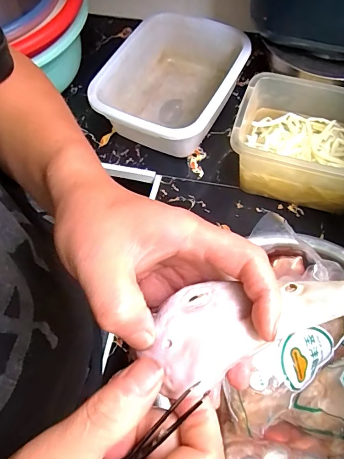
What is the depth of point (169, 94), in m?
0.724
